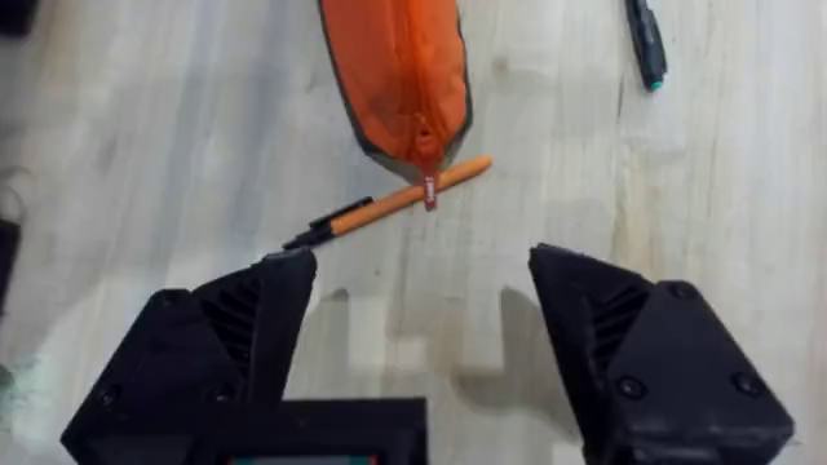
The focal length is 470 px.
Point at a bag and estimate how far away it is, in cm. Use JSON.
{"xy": [394, 38], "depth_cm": 23.5}
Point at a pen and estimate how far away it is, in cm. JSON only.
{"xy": [363, 212], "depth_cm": 30.1}
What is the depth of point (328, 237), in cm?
30.2
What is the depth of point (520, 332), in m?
0.298
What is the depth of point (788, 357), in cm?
29.7
